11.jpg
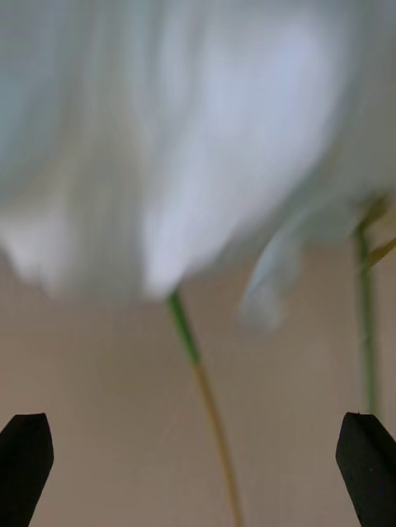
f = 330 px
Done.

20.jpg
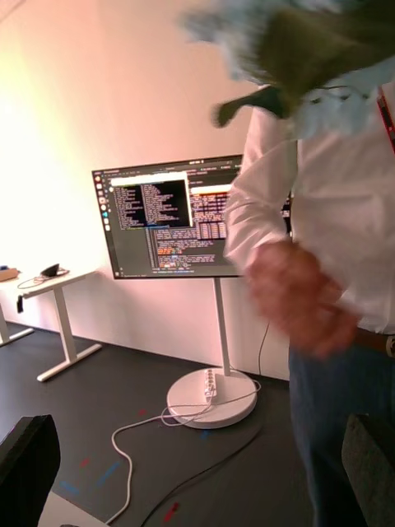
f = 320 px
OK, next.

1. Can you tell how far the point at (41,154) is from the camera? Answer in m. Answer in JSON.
{"estimate_m": 2.585}
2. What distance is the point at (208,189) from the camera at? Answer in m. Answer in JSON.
{"estimate_m": 1.626}
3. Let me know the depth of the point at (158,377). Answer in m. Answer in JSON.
{"estimate_m": 2.318}
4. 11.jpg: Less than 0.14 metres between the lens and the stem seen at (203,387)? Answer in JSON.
{"estimate": false}
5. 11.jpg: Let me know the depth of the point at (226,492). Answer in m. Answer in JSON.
{"estimate_m": 0.193}
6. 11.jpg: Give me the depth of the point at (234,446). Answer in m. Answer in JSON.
{"estimate_m": 0.190}
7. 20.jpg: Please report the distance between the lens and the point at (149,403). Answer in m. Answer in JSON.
{"estimate_m": 2.037}
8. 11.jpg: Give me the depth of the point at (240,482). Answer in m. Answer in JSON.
{"estimate_m": 0.193}
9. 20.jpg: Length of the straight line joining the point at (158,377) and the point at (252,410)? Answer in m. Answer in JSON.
{"estimate_m": 0.758}
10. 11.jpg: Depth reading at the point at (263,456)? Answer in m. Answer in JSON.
{"estimate_m": 0.194}
